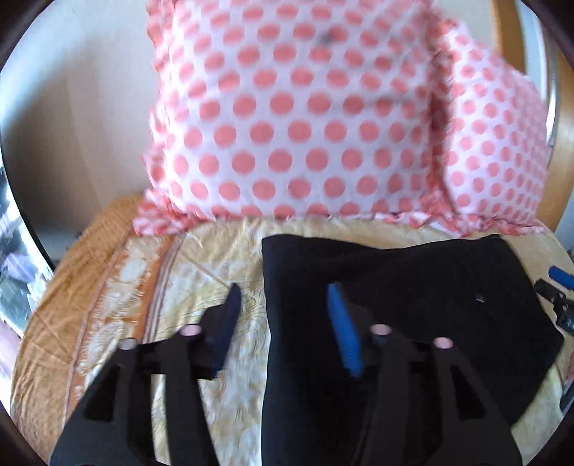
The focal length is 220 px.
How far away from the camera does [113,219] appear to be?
321mm

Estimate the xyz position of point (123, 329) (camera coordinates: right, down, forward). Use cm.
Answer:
(-17.6, 10.3, 17.4)

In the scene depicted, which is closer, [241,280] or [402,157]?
[241,280]

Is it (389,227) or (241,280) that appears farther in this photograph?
(389,227)

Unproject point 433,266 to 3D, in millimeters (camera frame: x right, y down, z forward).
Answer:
(157, 34, 195)

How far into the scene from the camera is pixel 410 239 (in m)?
0.278

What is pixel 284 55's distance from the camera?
0.652ft

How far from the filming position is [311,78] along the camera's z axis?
0.213 metres

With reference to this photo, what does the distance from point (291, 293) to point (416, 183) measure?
0.247 metres

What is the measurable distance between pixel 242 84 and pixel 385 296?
27.5cm

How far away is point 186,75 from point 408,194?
0.350 meters

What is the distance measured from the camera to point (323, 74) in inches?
8.29

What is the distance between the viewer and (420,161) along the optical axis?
268 mm

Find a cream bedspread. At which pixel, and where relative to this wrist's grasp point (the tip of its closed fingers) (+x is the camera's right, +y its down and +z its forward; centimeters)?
(215, 258), offset (-8.5, -0.6, 12.5)

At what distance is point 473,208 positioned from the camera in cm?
28.5

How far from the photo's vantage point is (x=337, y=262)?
0.201 meters

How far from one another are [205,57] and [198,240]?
24.7 centimetres
